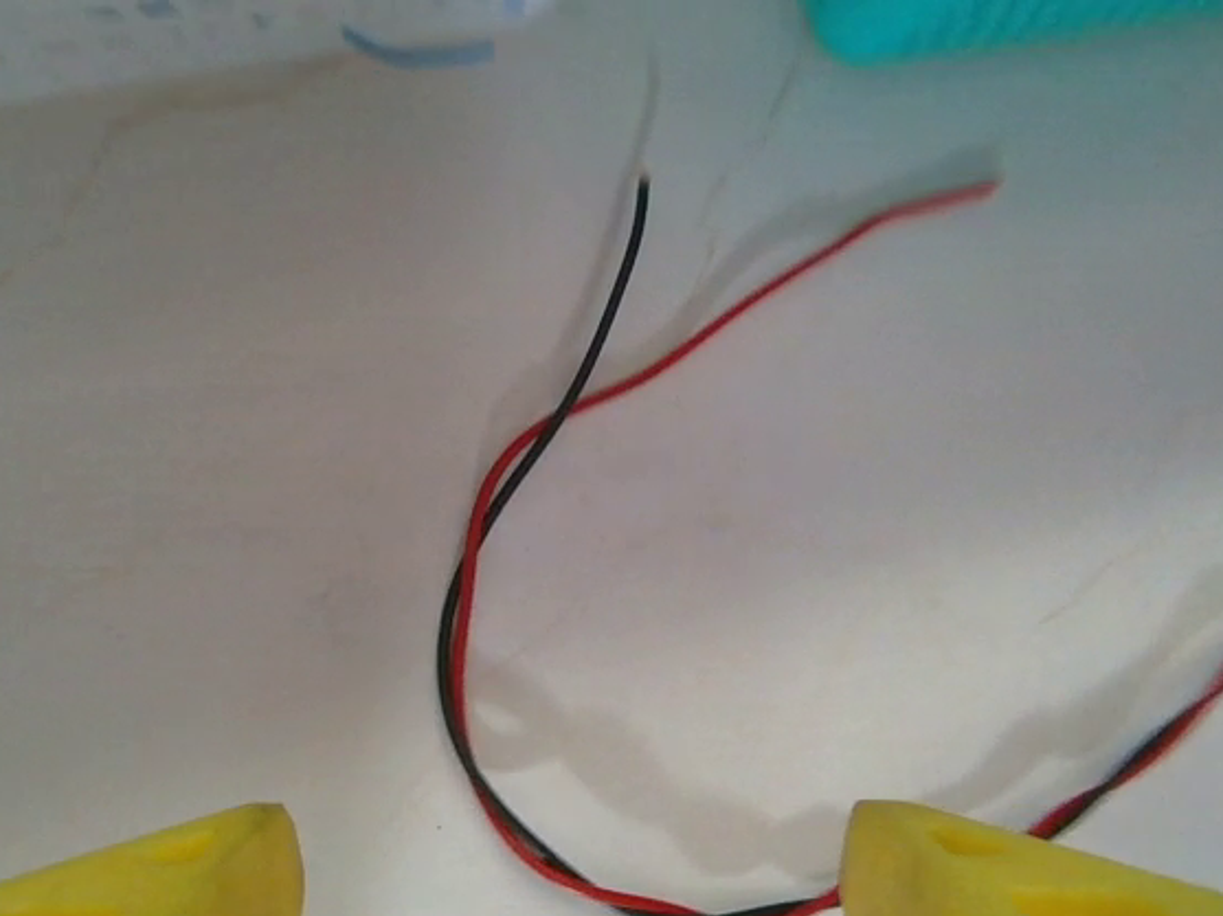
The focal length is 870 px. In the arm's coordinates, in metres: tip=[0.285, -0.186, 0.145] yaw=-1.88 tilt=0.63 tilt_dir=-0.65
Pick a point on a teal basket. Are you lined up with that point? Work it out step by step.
Teal basket: at (866, 31)
Going straight down, the gripper lands at: (448, 738)
Gap right in the image ≈ 0.107 m
Gap up in the image ≈ 0.187 m
Image right, in the arm's axes = (cos(yaw), sin(yaw)) = (cos(-1.88), sin(-1.88)) = (-0.304, -0.953)
Image up, in the arm's axes = (-sin(yaw), cos(yaw)) = (0.953, -0.304)
Move = gap right * image right + gap up * image up = 0.107 * (-0.304, -0.953) + 0.187 * (0.953, -0.304) = (0.146, -0.159) m
Target = tip + move = (0.285, -0.186) + (0.146, -0.159) = (0.431, -0.345) m
Distance to move = sqrt(0.146^2 + (-0.159)^2) = 0.216 m
Lined up (within 0.02 m)? 0.216 >= 0.02, so no
